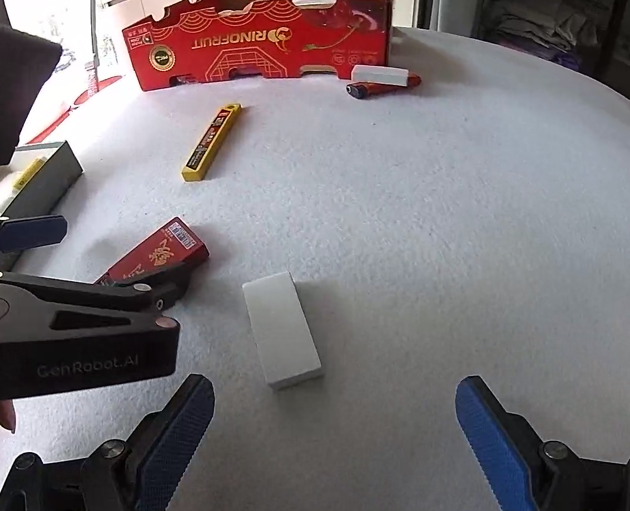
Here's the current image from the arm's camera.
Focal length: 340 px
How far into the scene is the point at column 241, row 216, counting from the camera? 19.5cm
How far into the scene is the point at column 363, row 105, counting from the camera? 26.9cm
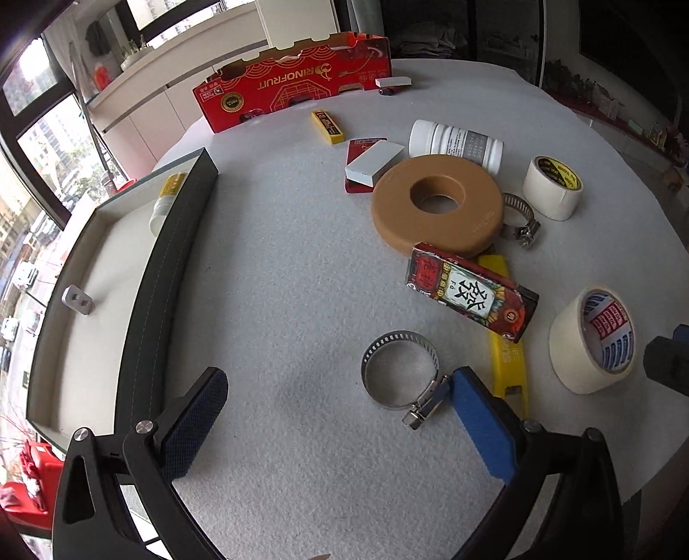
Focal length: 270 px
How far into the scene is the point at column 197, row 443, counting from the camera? 7.5cm
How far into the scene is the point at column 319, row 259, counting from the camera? 15.9cm
